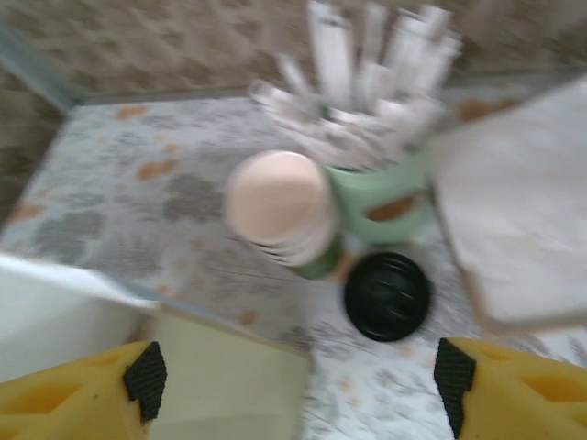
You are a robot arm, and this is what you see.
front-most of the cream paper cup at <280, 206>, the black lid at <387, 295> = cream paper cup
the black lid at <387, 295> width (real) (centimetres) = 8
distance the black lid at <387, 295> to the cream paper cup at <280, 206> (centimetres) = 16
